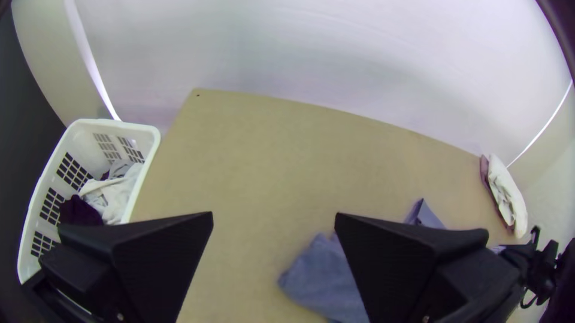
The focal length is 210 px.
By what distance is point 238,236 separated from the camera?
303mm

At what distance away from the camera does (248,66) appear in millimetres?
486

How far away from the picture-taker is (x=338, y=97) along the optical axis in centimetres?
53.5

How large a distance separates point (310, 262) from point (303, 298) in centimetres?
5.3

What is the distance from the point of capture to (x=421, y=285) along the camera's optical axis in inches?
1.65

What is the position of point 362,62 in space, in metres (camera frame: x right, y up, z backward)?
(0.218, 0.253, -0.428)

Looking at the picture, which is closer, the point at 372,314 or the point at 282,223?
the point at 372,314

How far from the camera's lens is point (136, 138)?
43.0cm

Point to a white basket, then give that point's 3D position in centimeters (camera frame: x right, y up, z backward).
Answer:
[147,134], at (-29.3, 7.3, -41.3)

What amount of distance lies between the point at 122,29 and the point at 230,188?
51.9 cm

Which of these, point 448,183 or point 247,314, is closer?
point 247,314

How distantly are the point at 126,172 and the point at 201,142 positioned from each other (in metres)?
0.302

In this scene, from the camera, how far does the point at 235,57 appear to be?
0.463 meters

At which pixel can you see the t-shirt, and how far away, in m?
(330, 277), 0.244 m

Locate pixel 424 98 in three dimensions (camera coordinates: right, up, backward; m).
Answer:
(0.442, 0.196, -0.459)

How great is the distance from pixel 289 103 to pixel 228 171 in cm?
22.1

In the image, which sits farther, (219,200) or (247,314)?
(219,200)

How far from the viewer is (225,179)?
352 mm

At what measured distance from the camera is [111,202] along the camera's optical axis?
15.85 inches
